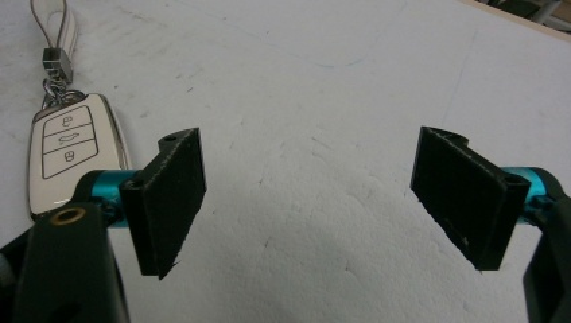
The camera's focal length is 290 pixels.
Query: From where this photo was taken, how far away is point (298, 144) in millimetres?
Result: 167
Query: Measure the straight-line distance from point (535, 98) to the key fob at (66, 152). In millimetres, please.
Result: 303
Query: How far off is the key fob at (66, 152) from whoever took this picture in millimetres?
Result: 129
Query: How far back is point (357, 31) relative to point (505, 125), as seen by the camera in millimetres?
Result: 49
